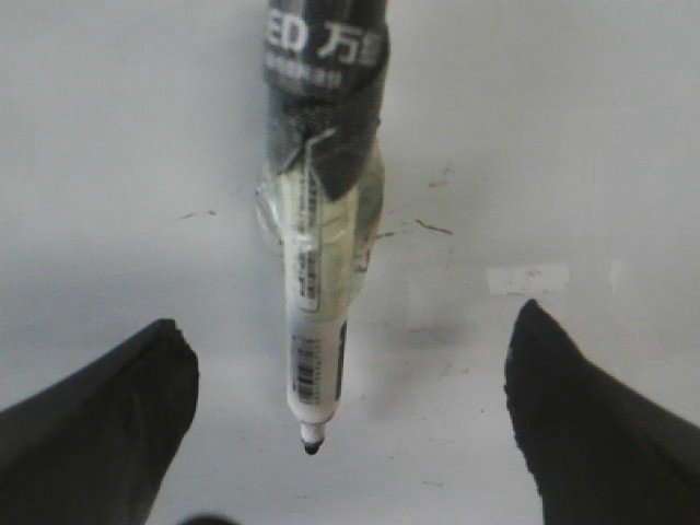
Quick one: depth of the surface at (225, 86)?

12.1 centimetres.

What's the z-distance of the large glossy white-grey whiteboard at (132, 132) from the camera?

12.6 centimetres.

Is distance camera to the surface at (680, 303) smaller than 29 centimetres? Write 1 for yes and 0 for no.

1

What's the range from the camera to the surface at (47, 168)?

13.0 centimetres.

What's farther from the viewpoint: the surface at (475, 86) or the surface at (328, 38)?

The surface at (475, 86).

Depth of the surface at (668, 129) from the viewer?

13.1 centimetres.

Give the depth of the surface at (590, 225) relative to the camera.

14.5 centimetres.

